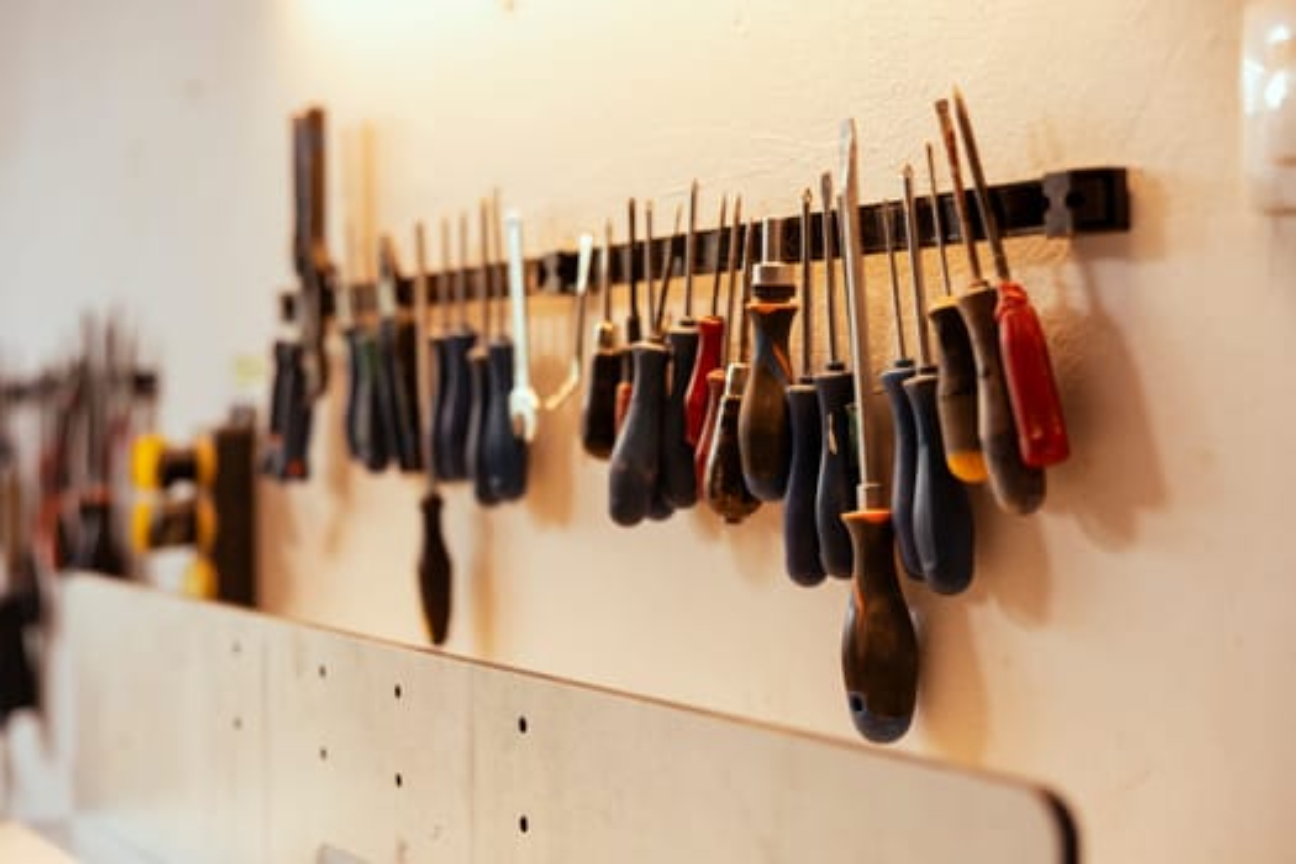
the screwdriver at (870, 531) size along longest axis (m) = 0.33
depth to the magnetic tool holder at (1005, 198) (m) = 1.20
